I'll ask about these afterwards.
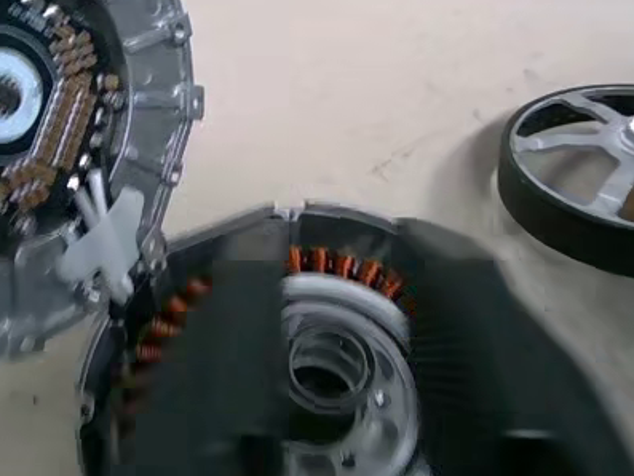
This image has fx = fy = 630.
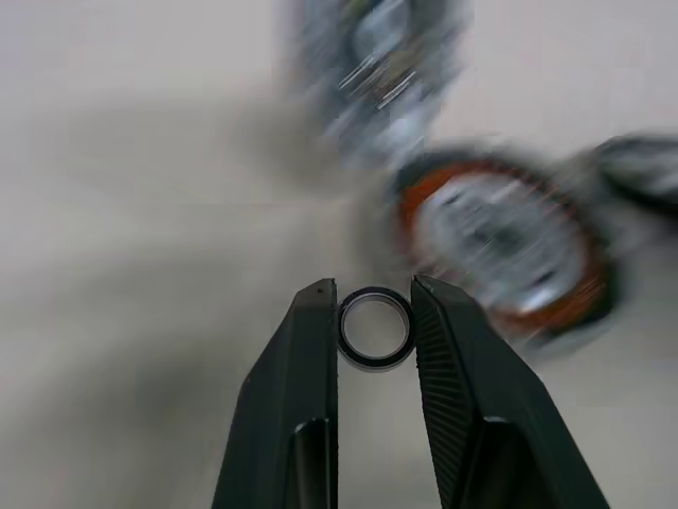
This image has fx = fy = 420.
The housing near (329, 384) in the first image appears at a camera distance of 13 cm.
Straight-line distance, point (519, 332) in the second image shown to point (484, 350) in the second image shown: 9 cm.
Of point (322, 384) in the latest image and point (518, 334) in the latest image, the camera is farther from point (518, 334) in the latest image.
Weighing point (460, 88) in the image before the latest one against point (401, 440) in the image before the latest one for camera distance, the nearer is point (401, 440) in the image before the latest one.
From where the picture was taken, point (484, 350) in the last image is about 7 cm away.
